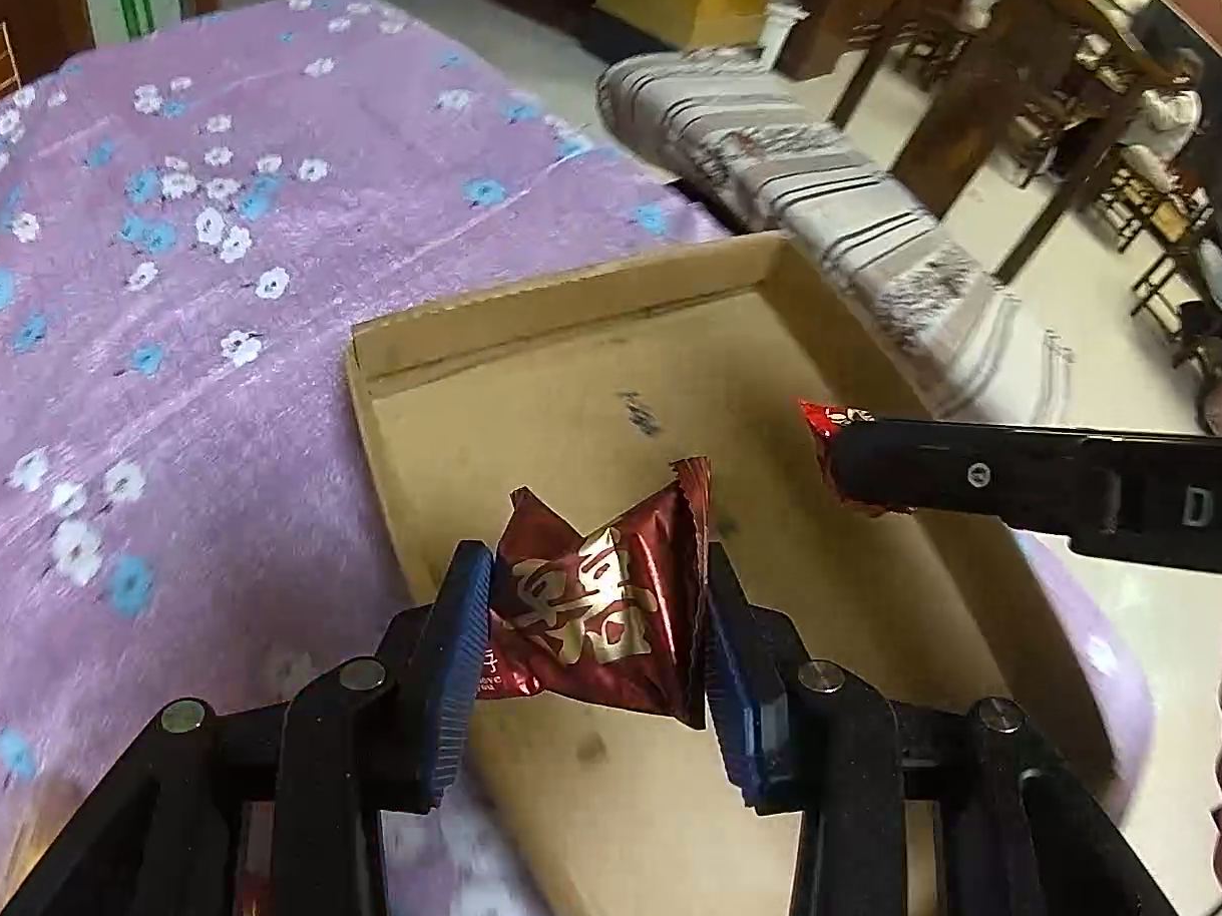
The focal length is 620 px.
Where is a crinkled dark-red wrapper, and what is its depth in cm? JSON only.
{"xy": [598, 616], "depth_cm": 10.4}
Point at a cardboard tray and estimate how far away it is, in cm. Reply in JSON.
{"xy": [571, 386], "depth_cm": 24.9}
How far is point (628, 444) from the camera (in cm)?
23.9
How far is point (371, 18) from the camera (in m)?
0.436
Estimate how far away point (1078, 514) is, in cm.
7.4
